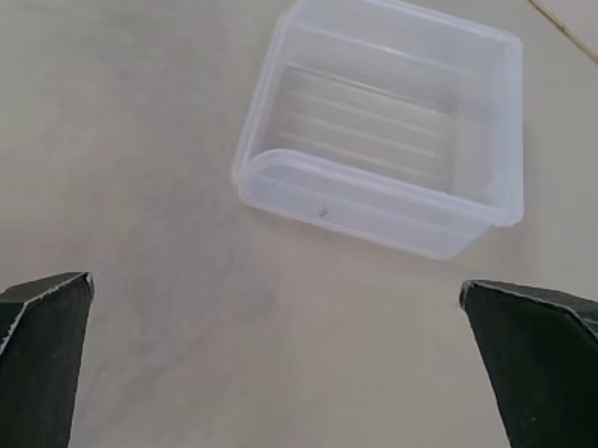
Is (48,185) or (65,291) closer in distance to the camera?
(65,291)

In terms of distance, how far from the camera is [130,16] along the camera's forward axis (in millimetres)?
299

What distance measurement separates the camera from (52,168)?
0.799 feet

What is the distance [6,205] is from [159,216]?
0.061 metres

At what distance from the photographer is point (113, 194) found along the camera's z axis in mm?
245

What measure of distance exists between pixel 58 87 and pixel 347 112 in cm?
13.6

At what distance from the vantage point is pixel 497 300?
0.097m

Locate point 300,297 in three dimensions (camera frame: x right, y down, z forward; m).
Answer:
(0.000, 0.029, 0.241)

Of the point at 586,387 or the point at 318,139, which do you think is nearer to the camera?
the point at 586,387

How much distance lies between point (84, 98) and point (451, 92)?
17.6 cm

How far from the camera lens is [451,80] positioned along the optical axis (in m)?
0.303

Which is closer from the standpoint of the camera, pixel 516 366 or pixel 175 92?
pixel 516 366

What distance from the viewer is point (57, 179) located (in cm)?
24.1

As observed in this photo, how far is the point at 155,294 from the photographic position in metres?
0.228

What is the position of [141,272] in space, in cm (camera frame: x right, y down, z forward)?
(-6.2, 1.9, 23.0)

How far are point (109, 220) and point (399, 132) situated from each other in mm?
144

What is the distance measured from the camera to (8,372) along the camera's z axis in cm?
6.4

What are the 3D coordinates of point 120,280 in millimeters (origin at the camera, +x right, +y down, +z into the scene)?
(-69, 22, 226)

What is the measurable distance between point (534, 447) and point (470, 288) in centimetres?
2.9

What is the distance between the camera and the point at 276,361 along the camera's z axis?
0.737 ft

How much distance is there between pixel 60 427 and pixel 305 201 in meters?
0.167
